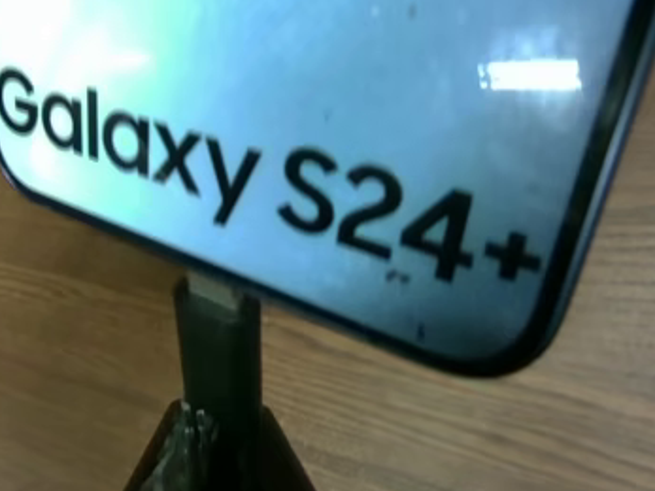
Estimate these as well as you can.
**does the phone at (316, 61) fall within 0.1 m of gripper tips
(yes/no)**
yes

